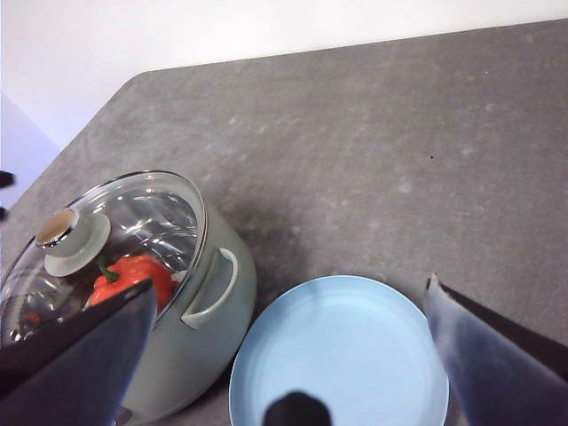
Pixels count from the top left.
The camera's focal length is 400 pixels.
The arm's lateral step to align the jaws with the lid is sixteen centimetres left.
In the gripper's forward direction, the gap from the tips to the lid measures twenty centimetres.
